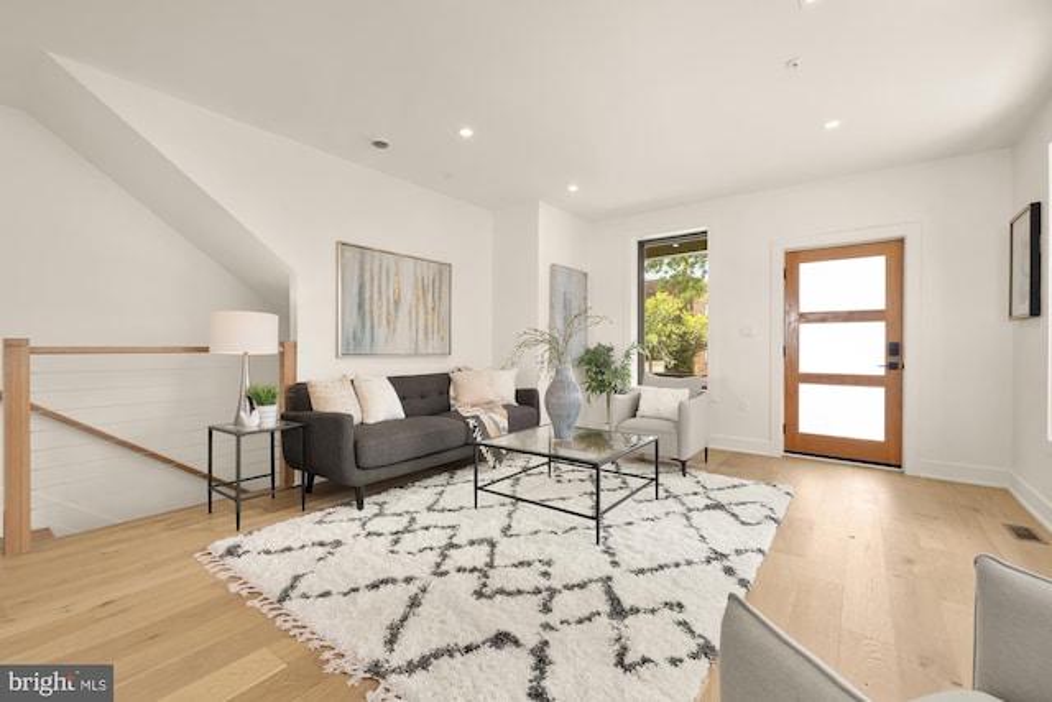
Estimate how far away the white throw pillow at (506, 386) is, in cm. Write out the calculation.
Edge pixels: (504, 369), (504, 404)
True size ≈ 33.0 cm
Size in pixels = 404 − 369 = 35 px
Focal length ≈ 490 px
Depth = focal length × true size / size in pixels = 490 × 33.0 / 35 = 462.0 cm
